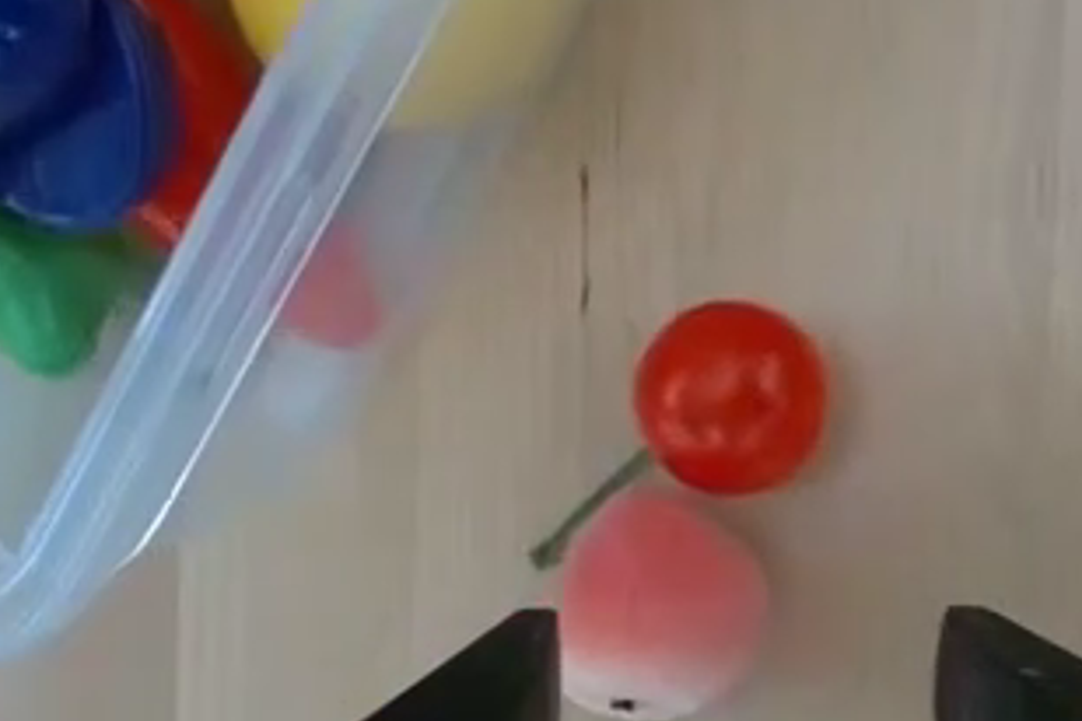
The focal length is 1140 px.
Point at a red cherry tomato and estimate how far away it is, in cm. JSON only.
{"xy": [733, 400], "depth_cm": 14.4}
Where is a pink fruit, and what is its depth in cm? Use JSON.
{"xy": [660, 607], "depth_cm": 14.2}
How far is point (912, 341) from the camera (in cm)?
15.4
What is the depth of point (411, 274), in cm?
17.9
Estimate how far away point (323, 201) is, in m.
0.11
